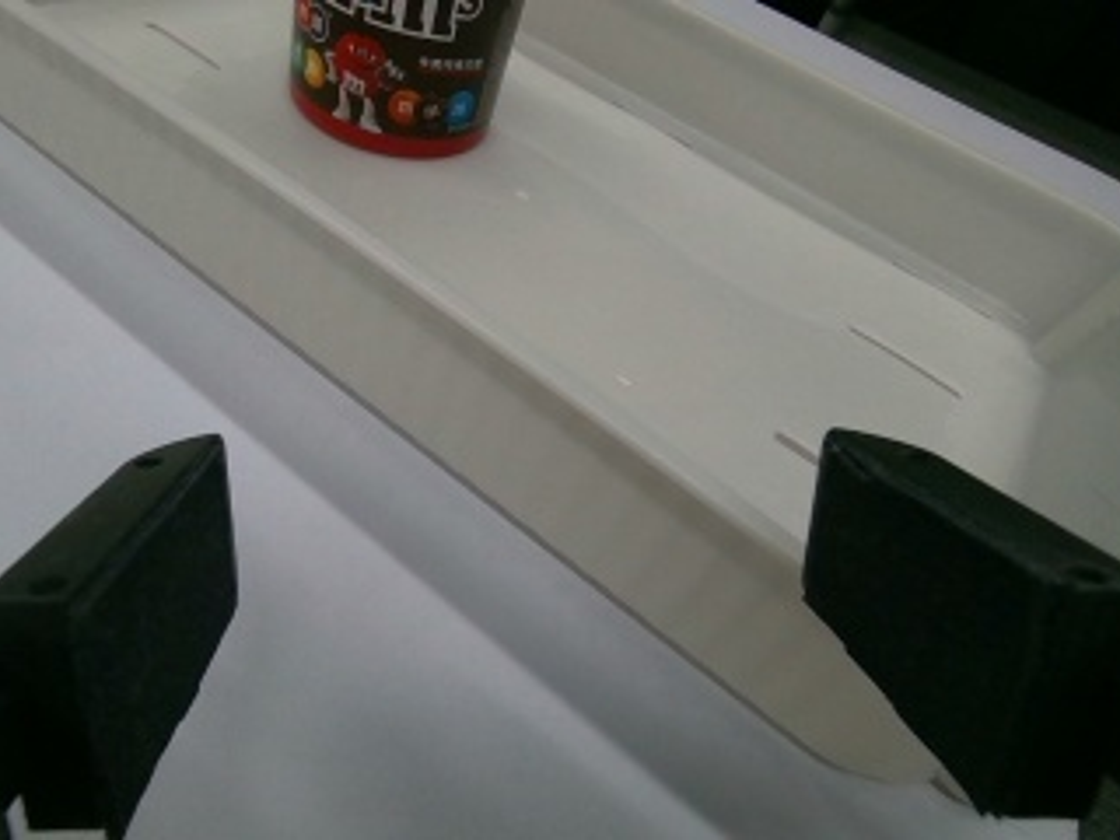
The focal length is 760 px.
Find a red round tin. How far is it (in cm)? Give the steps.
Location: (400, 61)
Endpoints: (292, 78), (498, 78)
Size in the image = 498 - 292 = 206 px
Actual size ~ 6.0 cm
Depth = focal length * actual size / size in the image = 760 * 6.0 / 206 = 22.1 cm
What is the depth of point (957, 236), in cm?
24.8
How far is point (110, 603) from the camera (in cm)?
6.6
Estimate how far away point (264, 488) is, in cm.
14.9
